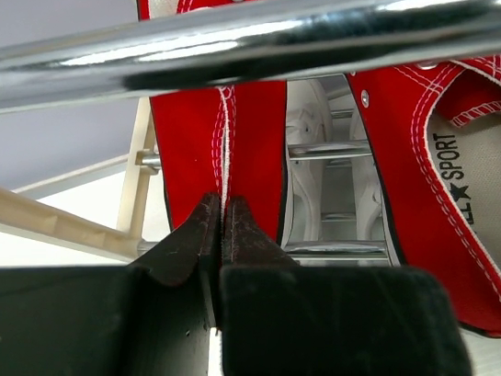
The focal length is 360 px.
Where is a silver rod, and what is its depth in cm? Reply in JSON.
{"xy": [469, 10], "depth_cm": 4.5}
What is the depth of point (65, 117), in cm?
38.9
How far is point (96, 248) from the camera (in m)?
0.179
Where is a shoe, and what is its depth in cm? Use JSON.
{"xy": [449, 123], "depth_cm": 17.0}
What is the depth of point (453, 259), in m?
0.117
